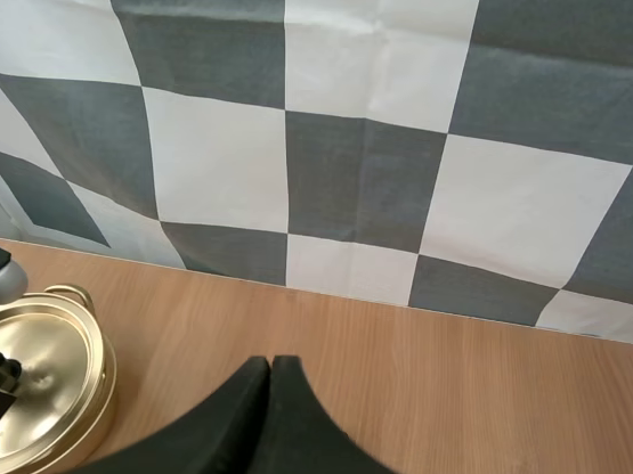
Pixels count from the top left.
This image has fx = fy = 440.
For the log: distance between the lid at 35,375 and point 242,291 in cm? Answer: 24.0
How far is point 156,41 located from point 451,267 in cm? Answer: 38.4
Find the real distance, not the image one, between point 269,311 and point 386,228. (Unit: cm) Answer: 17.8
